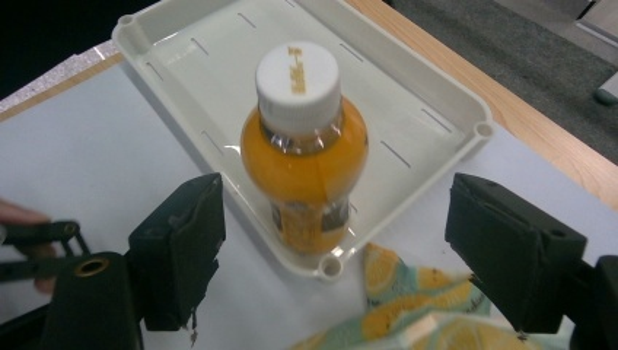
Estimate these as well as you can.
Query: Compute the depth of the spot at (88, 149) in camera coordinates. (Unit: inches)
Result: Approximately 11.6 in.
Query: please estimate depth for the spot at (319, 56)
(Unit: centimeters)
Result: I'd estimate 12.4 cm.
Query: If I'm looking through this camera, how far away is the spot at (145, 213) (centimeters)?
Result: Looks like 26.7 cm.
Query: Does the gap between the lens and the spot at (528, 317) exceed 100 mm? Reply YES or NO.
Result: NO
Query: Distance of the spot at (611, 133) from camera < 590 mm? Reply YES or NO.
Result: NO
